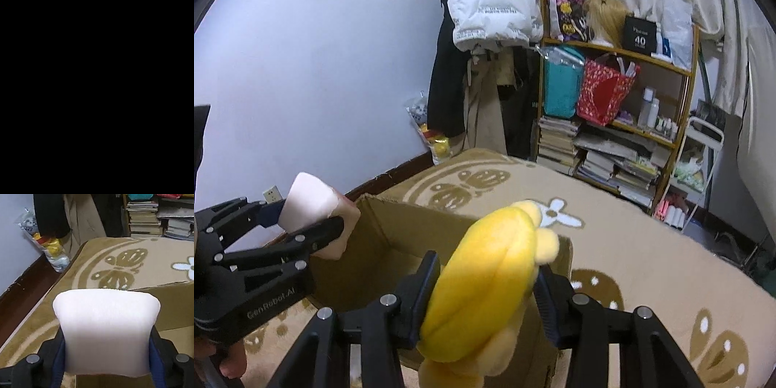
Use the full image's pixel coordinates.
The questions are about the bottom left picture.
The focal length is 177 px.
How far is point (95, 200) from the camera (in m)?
1.011
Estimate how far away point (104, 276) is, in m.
0.435
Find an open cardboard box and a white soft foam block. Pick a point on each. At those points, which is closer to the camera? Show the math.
Open cardboard box: pixel (190, 304), depth ≈ 22.7 cm
White soft foam block: pixel (107, 319), depth ≈ 10.0 cm
Comparison: 10.0 < 22.7
Answer: white soft foam block
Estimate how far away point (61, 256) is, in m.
1.131
